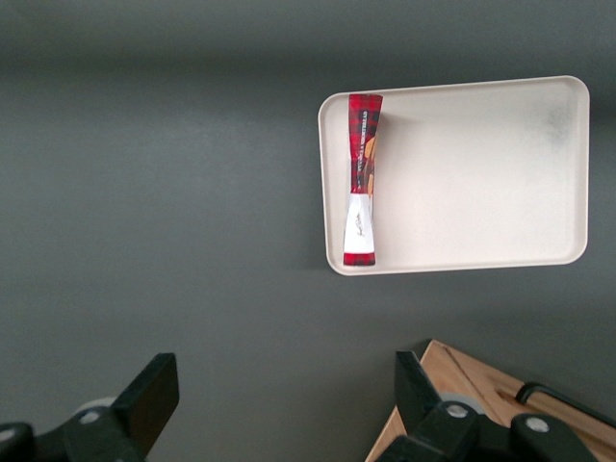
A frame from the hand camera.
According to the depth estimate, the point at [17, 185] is 59 centimeters from the camera.
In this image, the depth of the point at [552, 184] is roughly 53 centimeters.
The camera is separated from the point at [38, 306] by 61 centimeters.
